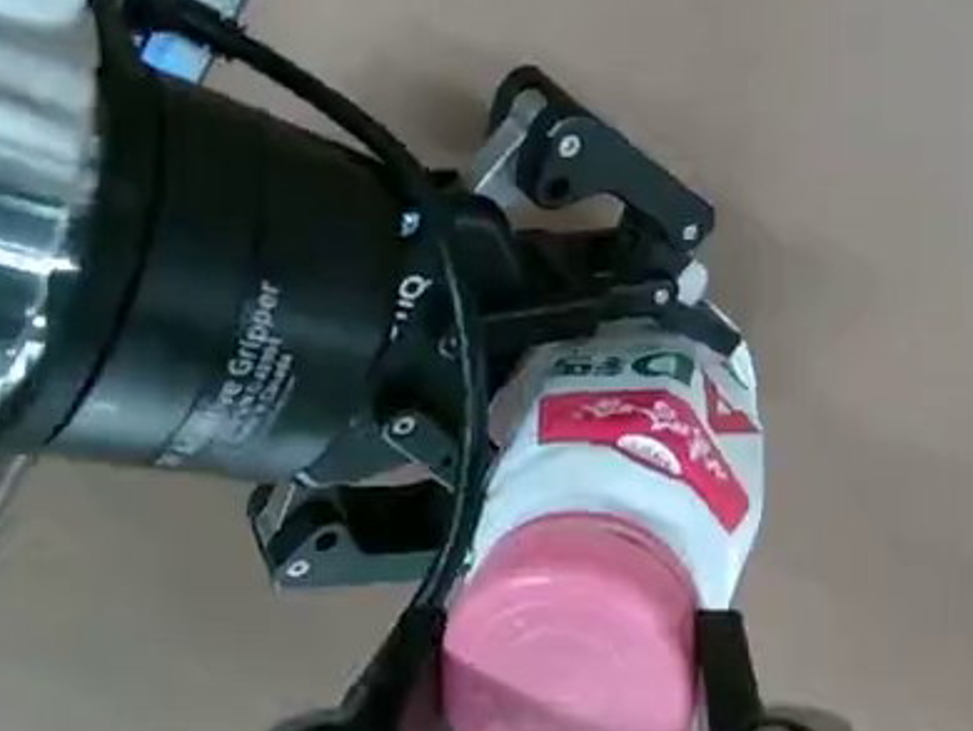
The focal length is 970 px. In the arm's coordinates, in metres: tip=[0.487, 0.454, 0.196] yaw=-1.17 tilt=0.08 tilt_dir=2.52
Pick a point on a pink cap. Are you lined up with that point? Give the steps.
Pink cap: pixel (565, 689)
Where the gripper would land: (579, 649)
Error right in the picture ≈ 0.000 m
Error up in the picture ≈ 0.003 m
Picture right, in the arm's axes = (cos(yaw), sin(yaw)) = (cos(-1.17), sin(-1.17)) = (0.390, -0.921)
Picture up, in the arm's axes = (-sin(yaw), cos(yaw)) = (0.921, 0.390)
Move = error right × picture right + error up × picture up = 0.000 × (0.390, -0.921) + 0.003 × (0.921, 0.390) = (0.003, 0.001) m
New position = tip + move = (0.487, 0.454) + (0.003, 0.001) = (0.490, 0.455) m
Distance to move = √(0.003² + 0.001²) = 0.003 m
Lined up (within 0.02 m)? 0.003 < 0.02, so yes
